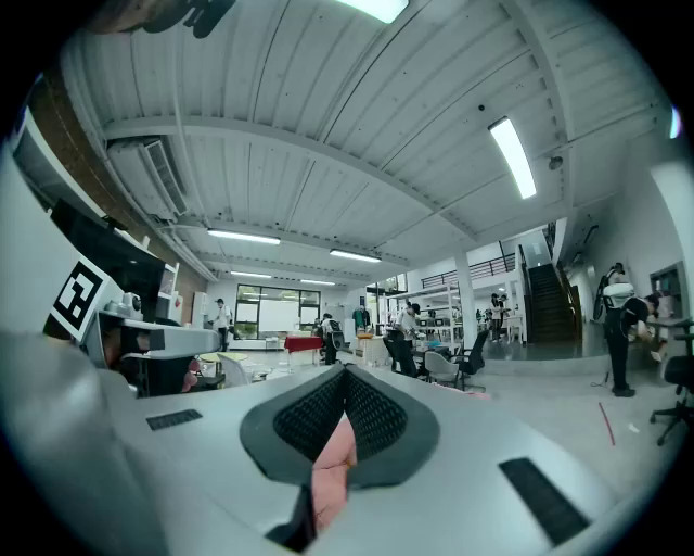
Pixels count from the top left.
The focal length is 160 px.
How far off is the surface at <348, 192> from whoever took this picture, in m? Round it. 2.07 metres
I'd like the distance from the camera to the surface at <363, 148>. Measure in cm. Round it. 141 centimetres
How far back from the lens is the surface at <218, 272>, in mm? 4945 millimetres
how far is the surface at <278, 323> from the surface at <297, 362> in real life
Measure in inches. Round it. 69 inches
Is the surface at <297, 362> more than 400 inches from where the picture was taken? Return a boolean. false
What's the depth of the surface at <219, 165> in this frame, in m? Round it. 1.39 metres
